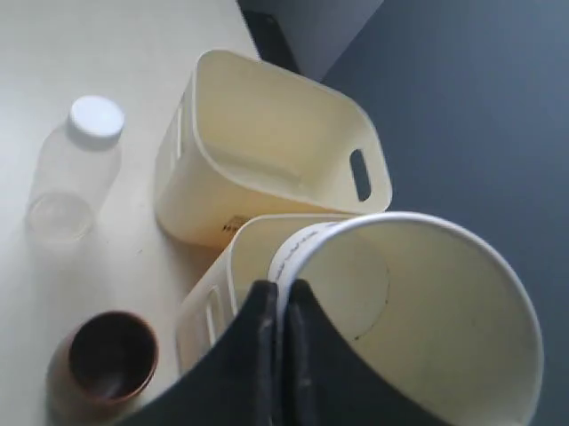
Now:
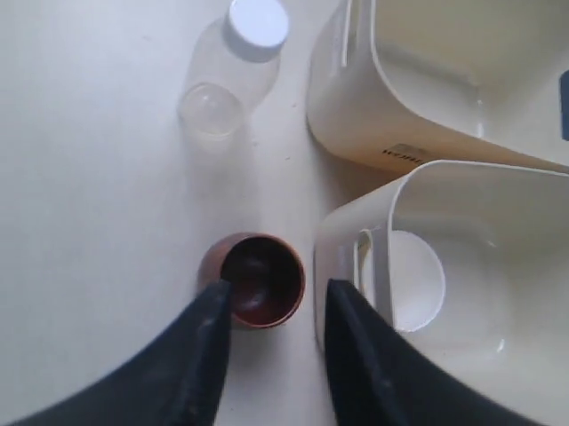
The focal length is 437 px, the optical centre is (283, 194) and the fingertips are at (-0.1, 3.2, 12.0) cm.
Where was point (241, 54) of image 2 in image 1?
[84, 146]
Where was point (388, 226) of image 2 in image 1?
[227, 274]
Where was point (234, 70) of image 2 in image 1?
[79, 164]
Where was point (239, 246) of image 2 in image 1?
[86, 330]
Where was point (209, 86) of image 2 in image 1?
[56, 190]
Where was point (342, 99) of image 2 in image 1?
[181, 185]
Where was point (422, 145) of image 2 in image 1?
[251, 213]
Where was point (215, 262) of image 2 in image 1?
[62, 357]
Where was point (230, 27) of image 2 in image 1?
[73, 124]
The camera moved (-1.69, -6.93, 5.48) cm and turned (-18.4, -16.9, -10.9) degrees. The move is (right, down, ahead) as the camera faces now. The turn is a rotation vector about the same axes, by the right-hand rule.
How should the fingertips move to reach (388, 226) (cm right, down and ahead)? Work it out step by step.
In image 1: (227, 274)
Lens distortion: small
With the camera's turn undone = (227, 274) rotated by (18.4, 16.9, 10.9) degrees = (357, 133)
Parallax in y = 133 − 226 = -93 px
Pixels from centre = 133 − 194 = -61 px
Depth = (focal length × move down − pixels from centre × move ahead) / parallax = (437 × (-6.93) − (-61) × 5.48) / (-93) = (-3028.41 − (-334.28)) / (-93) = -2694.13 / (-93) = 29.0 cm
Right of the camera = (x − centre x) × depth / focal length = (388 − 283) × 29.0 / 437 = 7.0 cm
Down from the camera = (y − centre y) × depth / focal length = (226 − 194) × 29.0 / 437 = 2.1 cm
From the fingertips = (right, down, depth) − fingertips = (7.0, 2.1, 29.0) − (-0.1, 3.2, 12.0) = (7.1, -1.1, 17.0) cm
Would the fingertips close on that exact spot? no
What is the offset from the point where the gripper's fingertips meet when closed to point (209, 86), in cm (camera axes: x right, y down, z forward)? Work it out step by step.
In image 1: (56, 190)
Lens distortion: small
With the camera's turn undone = (56, 190) rotated by (18.4, 16.9, 10.9) degrees = (210, 21)
Parallax in y = 21 − 86 = -65 px
Pixels from centre = 21 − 194 = -173 px
Depth = (focal length × move down − pixels from centre × move ahead) / parallax = (437 × (-6.93) − (-173) × 5.48) / (-65) = (-3028.41 − (-948.04)) / (-65) = -2080.37 / (-65) = 32.0 cm
Right of the camera = (x − centre x) × depth / focal length = (209 − 283) × 32.0 / 437 = -5.4 cm
Down from the camera = (y − centre y) × depth / focal length = (86 − 194) × 32.0 / 437 = -7.9 cm
From the fingertips = (right, down, depth) − fingertips = (-5.4, -7.9, 32.0) − (-0.1, 3.2, 12.0) = (-5.3, -11.1, 20.0) cm
Would the fingertips close on that exact spot? no
